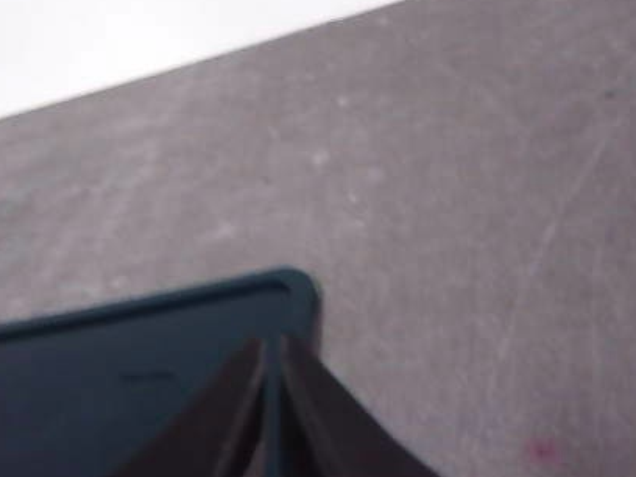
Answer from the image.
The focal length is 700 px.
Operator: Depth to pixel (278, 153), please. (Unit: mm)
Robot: It's roughly 510 mm from the lens.
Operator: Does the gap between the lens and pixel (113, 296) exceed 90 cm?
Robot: no
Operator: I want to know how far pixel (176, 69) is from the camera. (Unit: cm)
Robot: Roughly 72.6 cm from the viewpoint.
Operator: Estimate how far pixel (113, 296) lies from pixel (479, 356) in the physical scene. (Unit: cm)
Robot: 22.1 cm
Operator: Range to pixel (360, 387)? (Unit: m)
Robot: Its depth is about 0.316 m.
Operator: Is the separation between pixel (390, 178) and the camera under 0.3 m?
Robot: no
